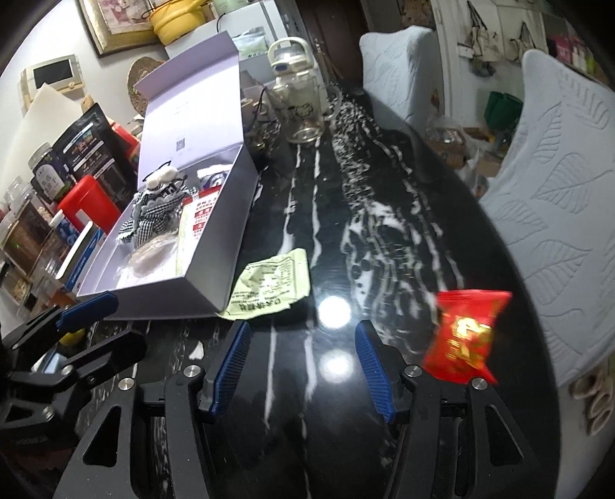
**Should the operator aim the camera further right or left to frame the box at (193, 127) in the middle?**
left

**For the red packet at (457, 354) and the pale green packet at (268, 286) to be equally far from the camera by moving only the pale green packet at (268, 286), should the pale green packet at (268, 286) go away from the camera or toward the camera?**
toward the camera

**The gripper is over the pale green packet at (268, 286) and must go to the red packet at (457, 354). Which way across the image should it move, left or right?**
right

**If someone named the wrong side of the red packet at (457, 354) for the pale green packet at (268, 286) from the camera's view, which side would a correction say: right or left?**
left

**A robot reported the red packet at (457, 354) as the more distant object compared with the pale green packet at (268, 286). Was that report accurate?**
no

